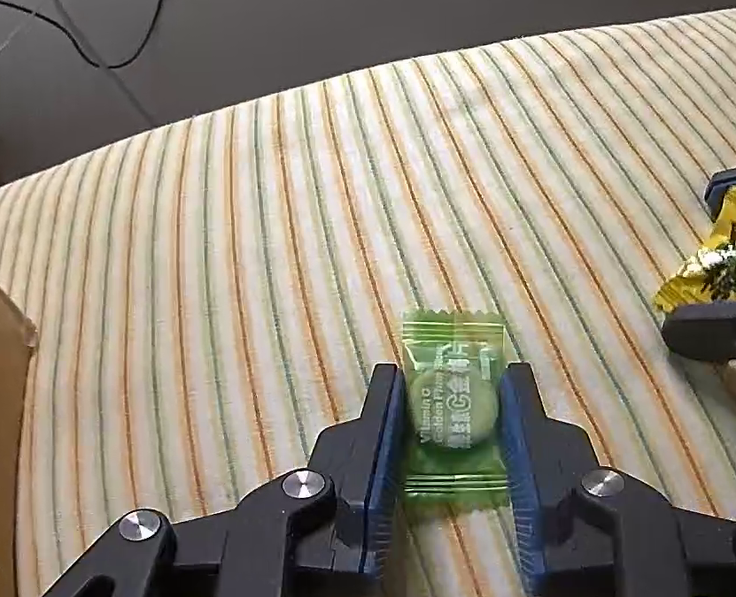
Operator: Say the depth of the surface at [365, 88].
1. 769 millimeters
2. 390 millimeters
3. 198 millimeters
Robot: 3
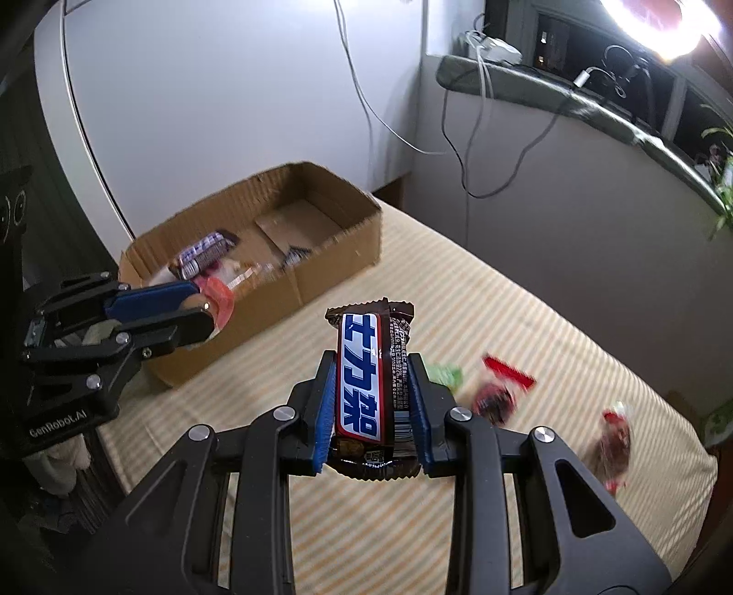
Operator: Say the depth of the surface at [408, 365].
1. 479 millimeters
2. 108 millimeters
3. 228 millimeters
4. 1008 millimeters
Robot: 2
